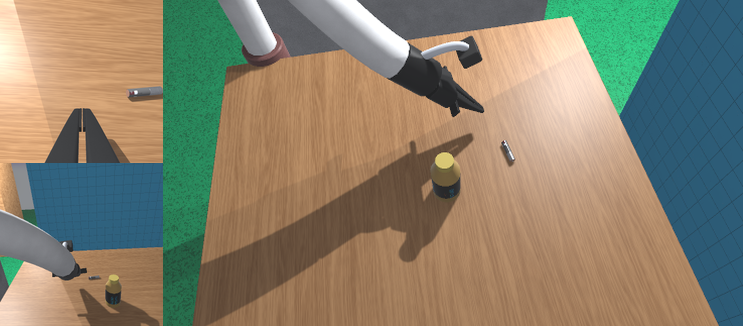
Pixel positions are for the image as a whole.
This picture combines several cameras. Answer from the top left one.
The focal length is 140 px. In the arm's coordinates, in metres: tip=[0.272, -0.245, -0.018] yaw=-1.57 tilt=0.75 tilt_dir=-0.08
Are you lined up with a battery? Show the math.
Battery: pixel (144, 91)
Spot straight below the gripper: (79, 115)
Gap right in the image ≈ 0.078 m
Gap up in the image ≈ 0.028 m
Image right, in the arm's axes = (cos(yaw), sin(yaw)) = (cos(-1.57), sin(-1.57)) = (0.001, -1.000)
Image up, in the arm's axes = (-sin(yaw), cos(yaw)) = (1.000, 0.001)
Move = gap right × image right + gap up × image up = 0.078 × (0.001, -1.000) + 0.028 × (1.000, 0.001) = (0.028, -0.078) m
New position = tip + move = (0.272, -0.245) + (0.028, -0.078) = (0.300, -0.323) m
Distance to move = √(0.028² + (-0.078)²) = 0.083 m
Lined up (within 0.02 m)? 0.083 ≥ 0.02, so no
